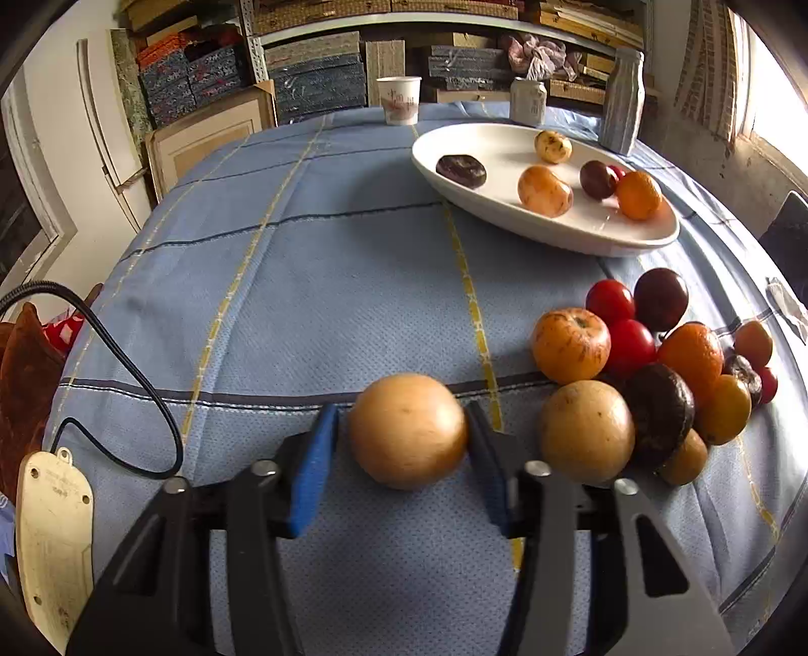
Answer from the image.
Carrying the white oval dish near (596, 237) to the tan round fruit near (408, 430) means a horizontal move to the left in the frame.
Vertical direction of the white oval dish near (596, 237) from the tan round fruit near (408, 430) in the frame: up
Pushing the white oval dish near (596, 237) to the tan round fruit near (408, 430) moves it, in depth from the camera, closer
